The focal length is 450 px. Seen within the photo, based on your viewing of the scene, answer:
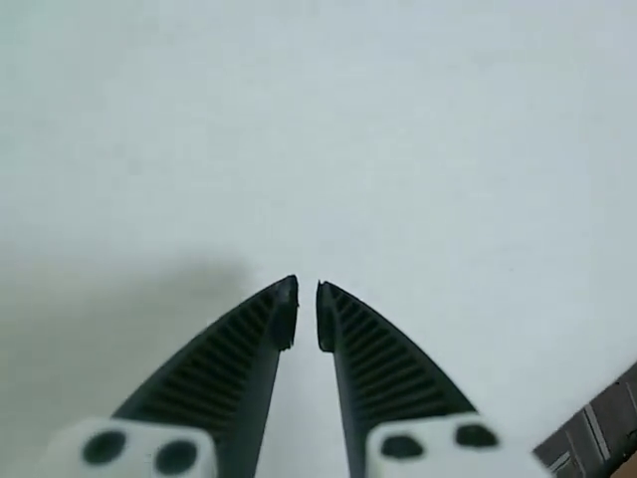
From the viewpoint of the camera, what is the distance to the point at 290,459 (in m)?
0.184

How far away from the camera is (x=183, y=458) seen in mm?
76

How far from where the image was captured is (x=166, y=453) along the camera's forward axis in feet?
0.246

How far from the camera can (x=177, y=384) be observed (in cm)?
9.1

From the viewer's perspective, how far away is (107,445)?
75mm

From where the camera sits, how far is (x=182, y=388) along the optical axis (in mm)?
90

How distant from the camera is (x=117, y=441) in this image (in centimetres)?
7.5

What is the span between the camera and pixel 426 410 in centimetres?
8.6
